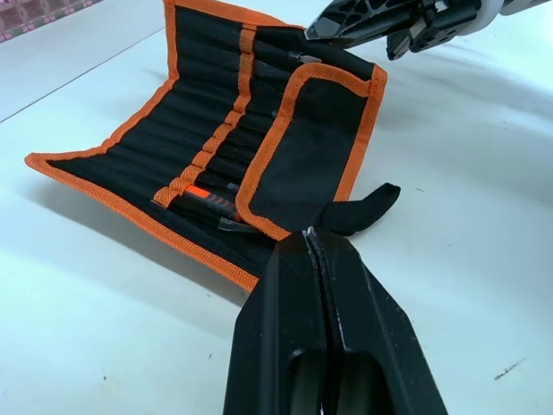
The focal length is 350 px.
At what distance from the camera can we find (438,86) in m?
0.302

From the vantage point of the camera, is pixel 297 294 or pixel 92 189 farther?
pixel 92 189

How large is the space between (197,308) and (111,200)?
6.4cm

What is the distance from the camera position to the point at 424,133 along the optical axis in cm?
25.3

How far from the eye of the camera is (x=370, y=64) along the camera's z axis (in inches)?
8.10

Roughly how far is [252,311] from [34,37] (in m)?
0.351

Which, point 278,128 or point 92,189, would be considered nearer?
point 92,189

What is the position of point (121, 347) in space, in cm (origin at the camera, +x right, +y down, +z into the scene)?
(-6.6, 5.9, 14.8)

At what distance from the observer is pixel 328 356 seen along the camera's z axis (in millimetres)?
60

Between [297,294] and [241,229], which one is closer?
[297,294]

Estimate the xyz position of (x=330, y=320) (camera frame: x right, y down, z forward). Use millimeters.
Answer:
(10, 20, 62)

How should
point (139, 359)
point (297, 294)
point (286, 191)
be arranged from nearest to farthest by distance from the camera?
point (297, 294) → point (139, 359) → point (286, 191)

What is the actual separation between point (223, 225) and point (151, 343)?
0.214ft

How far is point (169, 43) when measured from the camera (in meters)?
0.250

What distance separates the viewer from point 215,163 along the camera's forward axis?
0.214 metres

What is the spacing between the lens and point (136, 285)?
166 millimetres

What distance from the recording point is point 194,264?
175mm

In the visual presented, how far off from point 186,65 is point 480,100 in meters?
0.239

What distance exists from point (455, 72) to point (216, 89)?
8.76 inches

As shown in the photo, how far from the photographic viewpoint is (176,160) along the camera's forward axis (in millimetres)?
213

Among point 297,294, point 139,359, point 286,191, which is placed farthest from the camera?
point 286,191

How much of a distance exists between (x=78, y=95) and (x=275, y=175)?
0.526ft

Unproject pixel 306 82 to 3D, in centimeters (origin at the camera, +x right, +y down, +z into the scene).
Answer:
(1.9, -7.8, 22.0)
